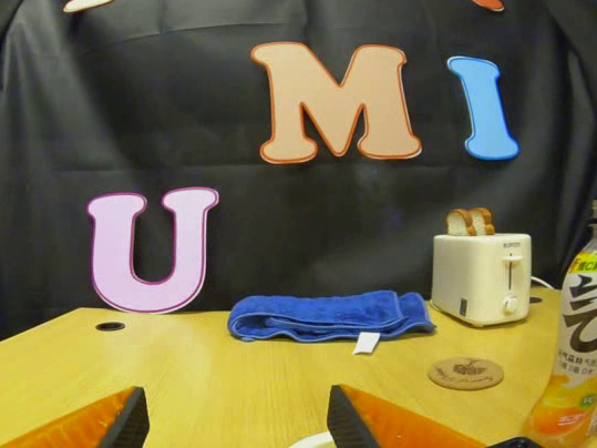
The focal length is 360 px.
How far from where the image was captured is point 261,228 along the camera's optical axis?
70.3 cm

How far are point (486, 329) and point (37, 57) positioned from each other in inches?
46.04

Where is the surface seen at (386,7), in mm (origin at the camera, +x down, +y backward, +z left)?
(-631, -743, -256)

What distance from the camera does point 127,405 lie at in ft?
0.356

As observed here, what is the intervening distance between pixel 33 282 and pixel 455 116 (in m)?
1.024

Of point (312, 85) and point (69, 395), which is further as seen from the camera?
point (312, 85)

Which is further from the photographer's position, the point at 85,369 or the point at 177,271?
the point at 177,271

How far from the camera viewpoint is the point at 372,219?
0.716m

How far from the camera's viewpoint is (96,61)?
698 millimetres

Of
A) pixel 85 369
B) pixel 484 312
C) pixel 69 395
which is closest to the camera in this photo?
pixel 69 395

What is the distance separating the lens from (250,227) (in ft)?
2.301

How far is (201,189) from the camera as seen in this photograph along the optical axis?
0.699 meters

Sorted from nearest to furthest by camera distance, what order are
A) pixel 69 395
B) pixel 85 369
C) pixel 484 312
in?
pixel 69 395, pixel 85 369, pixel 484 312

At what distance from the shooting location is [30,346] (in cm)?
35.4

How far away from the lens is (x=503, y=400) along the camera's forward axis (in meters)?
0.240

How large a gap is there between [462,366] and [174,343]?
38.0 cm

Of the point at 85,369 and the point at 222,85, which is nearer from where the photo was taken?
the point at 85,369

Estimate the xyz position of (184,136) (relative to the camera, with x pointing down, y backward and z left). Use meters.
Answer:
(-0.212, -0.701, 0.235)

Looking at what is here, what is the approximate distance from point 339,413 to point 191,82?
0.769m

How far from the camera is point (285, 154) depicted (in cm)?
70.2

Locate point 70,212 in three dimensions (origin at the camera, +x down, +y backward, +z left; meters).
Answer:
(-0.033, -0.663, 0.497)

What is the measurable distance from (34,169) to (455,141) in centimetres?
94.7

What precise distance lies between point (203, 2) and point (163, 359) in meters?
0.898
